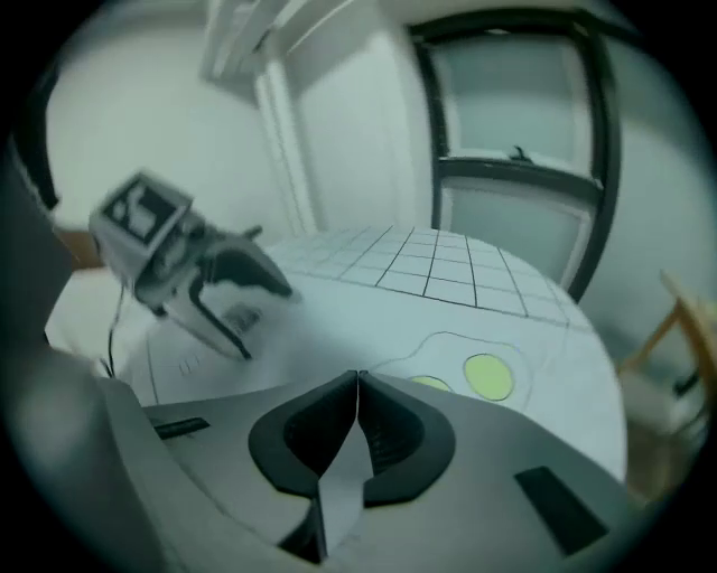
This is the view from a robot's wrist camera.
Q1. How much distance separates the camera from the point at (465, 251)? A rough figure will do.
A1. about 0.31 m

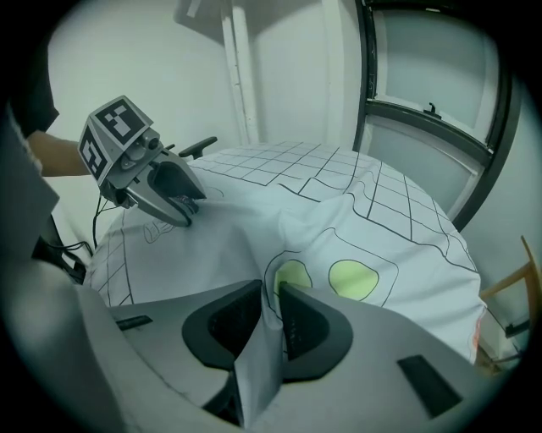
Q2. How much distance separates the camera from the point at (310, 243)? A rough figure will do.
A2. about 0.14 m

